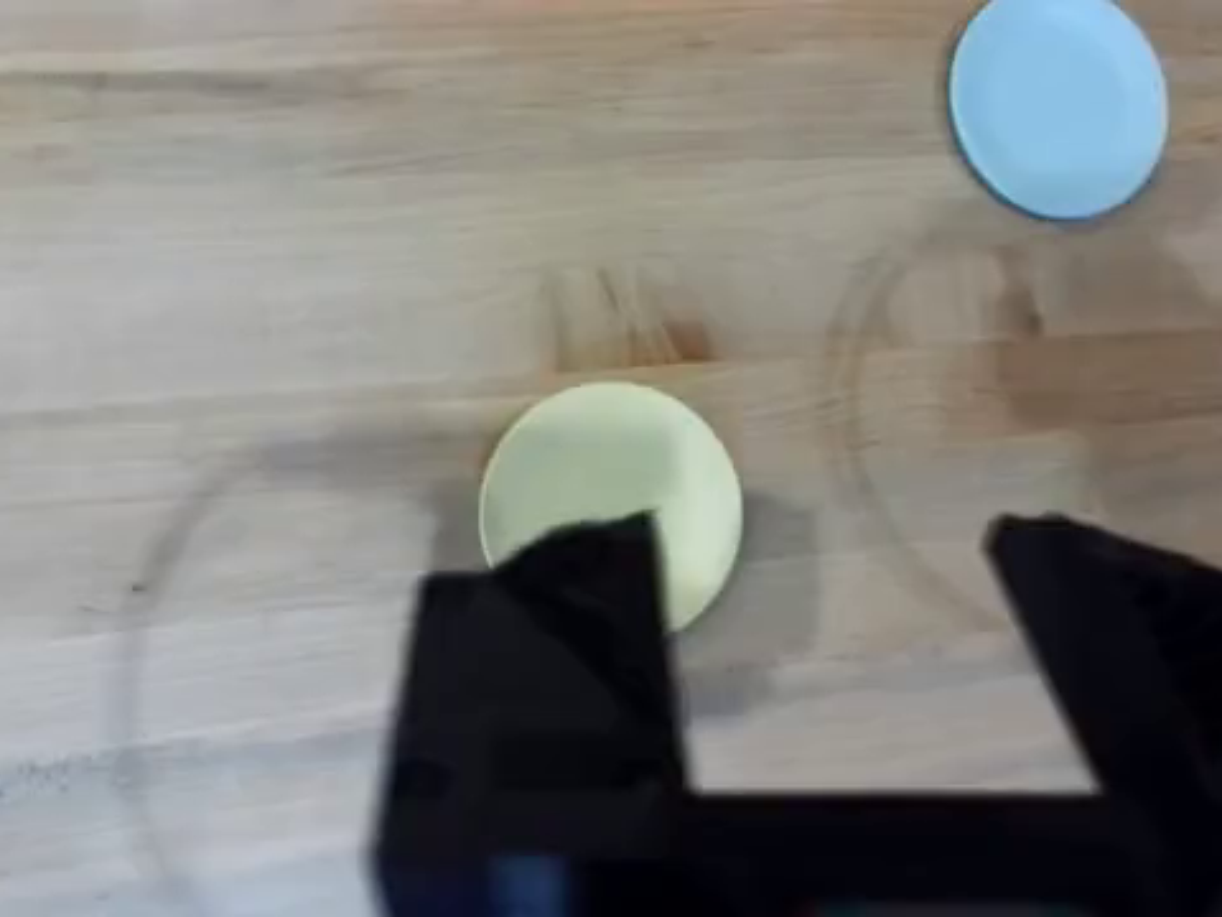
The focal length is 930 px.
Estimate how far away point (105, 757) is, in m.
0.370
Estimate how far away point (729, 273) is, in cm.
42.3
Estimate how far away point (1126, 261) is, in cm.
45.7
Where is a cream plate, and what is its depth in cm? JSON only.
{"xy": [609, 485], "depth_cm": 40.7}
